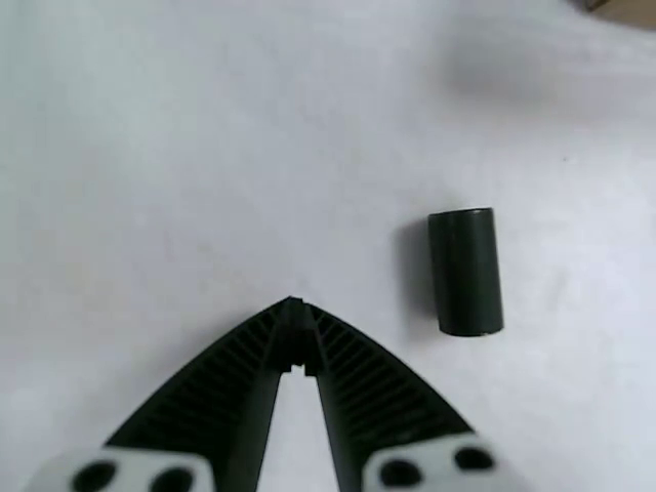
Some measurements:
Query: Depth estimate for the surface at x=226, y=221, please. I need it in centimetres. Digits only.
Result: 13.6
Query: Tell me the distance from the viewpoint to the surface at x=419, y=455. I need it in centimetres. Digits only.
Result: 7.5
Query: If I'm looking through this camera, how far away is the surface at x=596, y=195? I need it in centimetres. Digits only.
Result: 14.6
